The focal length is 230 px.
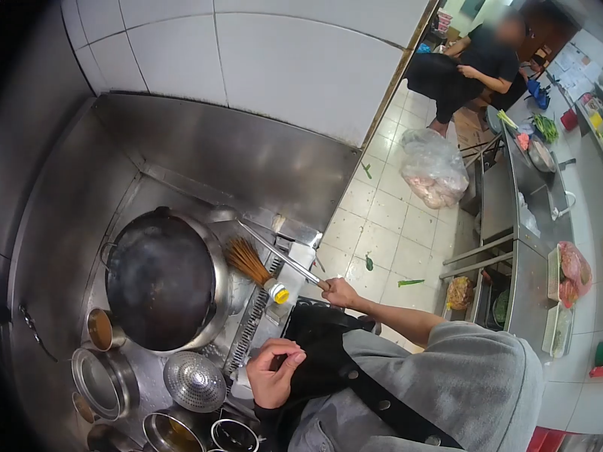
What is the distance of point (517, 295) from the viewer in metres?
0.69

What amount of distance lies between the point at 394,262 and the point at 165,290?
1.50 metres

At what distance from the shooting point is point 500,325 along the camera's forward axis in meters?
0.86

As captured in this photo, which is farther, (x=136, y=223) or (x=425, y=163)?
(x=425, y=163)

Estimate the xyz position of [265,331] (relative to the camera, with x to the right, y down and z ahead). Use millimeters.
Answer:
(-124, 341, 696)

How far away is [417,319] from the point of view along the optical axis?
16.91 inches

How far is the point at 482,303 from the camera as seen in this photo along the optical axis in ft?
3.27

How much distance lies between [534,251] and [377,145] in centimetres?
165.5

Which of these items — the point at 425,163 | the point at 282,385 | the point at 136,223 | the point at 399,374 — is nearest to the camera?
the point at 399,374

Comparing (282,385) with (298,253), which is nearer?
(282,385)

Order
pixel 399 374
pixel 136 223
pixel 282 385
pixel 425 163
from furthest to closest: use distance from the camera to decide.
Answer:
1. pixel 425 163
2. pixel 136 223
3. pixel 282 385
4. pixel 399 374

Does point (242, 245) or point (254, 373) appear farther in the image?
point (242, 245)

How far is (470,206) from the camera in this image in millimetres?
1697

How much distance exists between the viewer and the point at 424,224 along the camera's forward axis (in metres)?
1.73

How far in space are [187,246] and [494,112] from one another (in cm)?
254.0

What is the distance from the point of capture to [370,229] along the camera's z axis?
1703mm

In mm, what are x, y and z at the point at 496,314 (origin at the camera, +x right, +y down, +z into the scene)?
(1100, 512, 899)

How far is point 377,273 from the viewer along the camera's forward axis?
62.97 inches

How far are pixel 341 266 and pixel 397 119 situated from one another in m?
1.76

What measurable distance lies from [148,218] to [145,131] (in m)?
0.51

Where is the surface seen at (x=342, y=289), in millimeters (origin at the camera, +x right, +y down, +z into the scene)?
(115, 182, 636)

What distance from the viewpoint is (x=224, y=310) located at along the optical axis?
2.451 feet

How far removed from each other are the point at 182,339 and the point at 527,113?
360.9 centimetres
